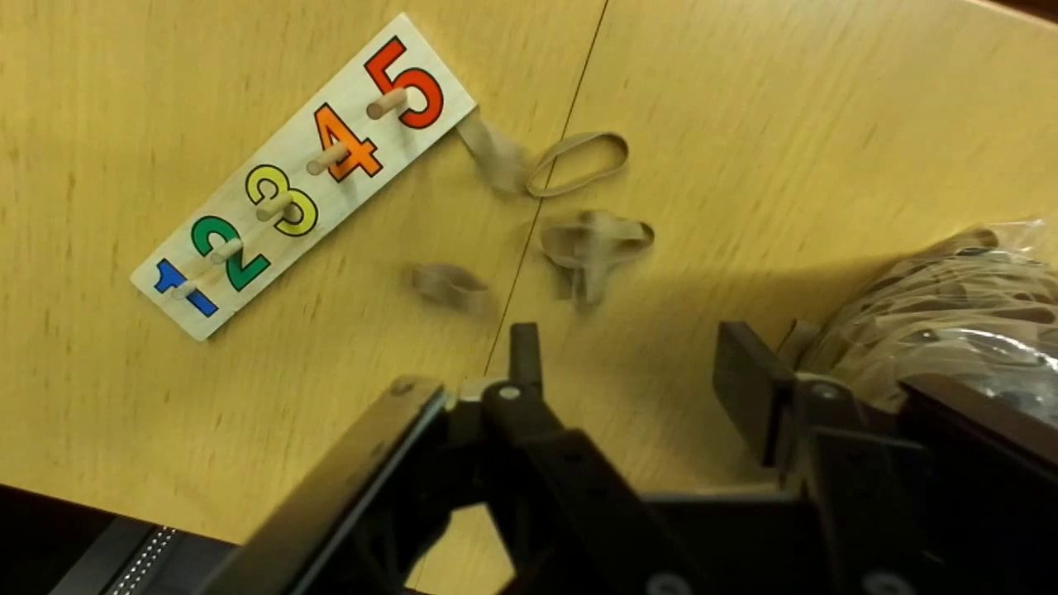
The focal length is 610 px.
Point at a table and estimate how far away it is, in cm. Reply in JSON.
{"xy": [702, 74], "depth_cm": 29.1}
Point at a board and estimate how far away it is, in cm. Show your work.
Pixel: (430, 59)
Opposite edges: (264, 144), (340, 224)
Span in the image = sqrt((340 - 264)^2 + (224 - 144)^2) = 110 px
True span ≈ 5.4 cm
Depth = focal length * true span / span in the image = 610 * 5.4 / 110 = 29.9 cm
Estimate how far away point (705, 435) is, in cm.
37.7
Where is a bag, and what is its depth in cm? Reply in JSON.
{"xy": [983, 305], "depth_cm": 24.4}
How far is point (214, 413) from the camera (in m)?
0.390
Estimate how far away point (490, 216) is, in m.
0.326
